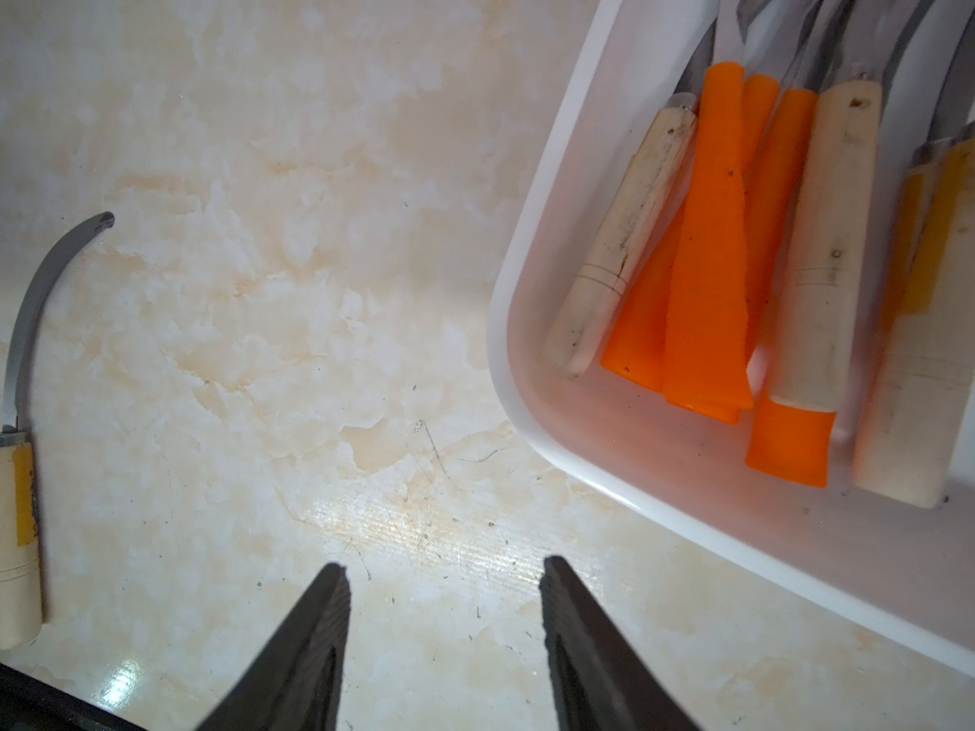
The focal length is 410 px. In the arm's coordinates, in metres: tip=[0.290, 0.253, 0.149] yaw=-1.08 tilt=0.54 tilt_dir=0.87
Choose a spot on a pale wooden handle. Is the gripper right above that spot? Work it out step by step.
Pale wooden handle: pixel (620, 242)
Going straight down, the gripper lands at: (501, 461)
Error right in the image ~ 0.057 m
Error up in the image ~ 0.104 m
Image right, in the arm's axes = (cos(yaw), sin(yaw)) = (cos(-1.08), sin(-1.08)) = (0.471, -0.882)
Image up, in the arm's axes = (-sin(yaw), cos(yaw)) = (0.882, 0.471)
Move = error right * image right + error up * image up = 0.057 * (0.471, -0.882) + 0.104 * (0.882, 0.471) = (0.119, -0.001) m
New position = tip + move = (0.290, 0.253) + (0.119, -0.001) = (0.409, 0.252) m
Distance to move = sqrt(0.119**2 + (-0.001)**2) = 0.119 m
Lined up (within 0.02 m)? 0.119 >= 0.02, so no
